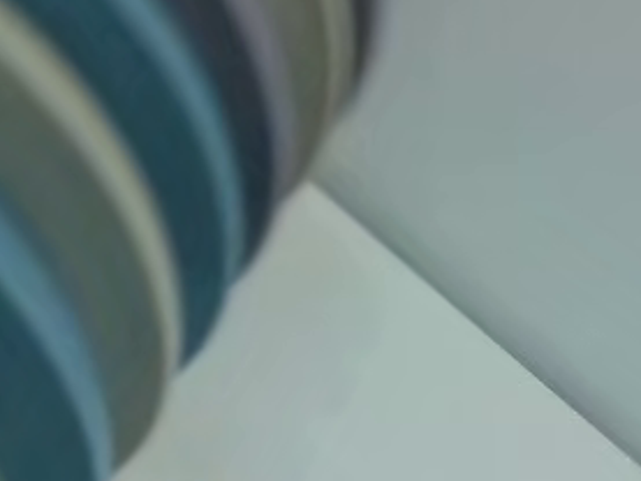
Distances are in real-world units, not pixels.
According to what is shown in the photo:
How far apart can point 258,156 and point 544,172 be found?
214mm

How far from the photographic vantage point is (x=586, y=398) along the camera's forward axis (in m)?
0.65

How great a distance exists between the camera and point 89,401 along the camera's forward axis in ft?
1.08

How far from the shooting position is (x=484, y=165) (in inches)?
22.79

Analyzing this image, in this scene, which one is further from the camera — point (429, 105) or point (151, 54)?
point (429, 105)

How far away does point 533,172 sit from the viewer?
0.57 metres

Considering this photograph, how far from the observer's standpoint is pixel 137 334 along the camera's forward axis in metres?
0.35

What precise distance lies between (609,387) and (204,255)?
0.33m

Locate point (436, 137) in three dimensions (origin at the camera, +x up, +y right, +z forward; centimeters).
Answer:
(4.2, 4.8, 58.0)

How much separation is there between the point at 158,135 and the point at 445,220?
0.29 meters

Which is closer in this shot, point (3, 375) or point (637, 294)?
point (3, 375)

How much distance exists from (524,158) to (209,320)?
217 millimetres

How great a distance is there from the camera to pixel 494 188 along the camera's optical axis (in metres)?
0.58

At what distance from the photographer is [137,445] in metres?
0.38

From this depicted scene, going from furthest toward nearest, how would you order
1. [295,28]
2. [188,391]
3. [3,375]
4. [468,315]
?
[468,315]
[188,391]
[295,28]
[3,375]

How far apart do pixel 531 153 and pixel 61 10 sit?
273 mm

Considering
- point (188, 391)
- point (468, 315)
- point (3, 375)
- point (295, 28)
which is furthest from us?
point (468, 315)

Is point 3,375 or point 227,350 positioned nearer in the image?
point 3,375

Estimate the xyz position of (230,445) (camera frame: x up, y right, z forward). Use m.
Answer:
(-0.082, -0.036, 0.560)

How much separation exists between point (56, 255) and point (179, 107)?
0.167 ft

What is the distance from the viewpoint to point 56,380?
318 mm

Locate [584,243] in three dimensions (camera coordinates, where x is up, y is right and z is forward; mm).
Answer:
(-1, 110, 584)

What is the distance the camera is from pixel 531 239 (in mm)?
597
